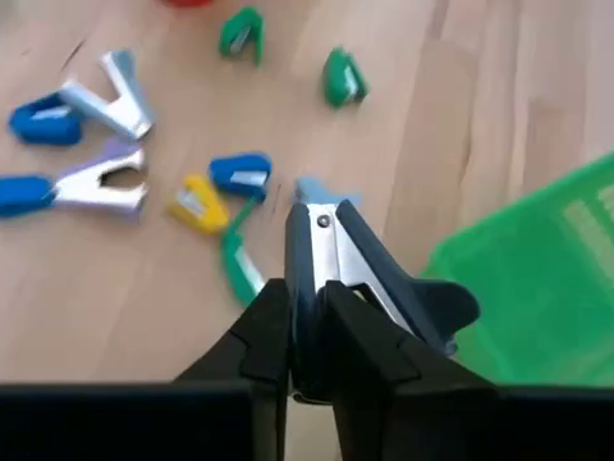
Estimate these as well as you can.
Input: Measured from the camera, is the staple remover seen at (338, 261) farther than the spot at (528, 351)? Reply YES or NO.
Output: NO.
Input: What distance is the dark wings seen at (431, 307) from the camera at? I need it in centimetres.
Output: 12.1cm.
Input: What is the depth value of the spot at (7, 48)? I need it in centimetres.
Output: 26.2cm.
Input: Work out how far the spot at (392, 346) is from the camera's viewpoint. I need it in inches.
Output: 2.8in.
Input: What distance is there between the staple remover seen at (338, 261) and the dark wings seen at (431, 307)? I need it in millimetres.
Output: 32mm.
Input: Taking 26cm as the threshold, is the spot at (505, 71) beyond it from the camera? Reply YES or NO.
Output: YES.
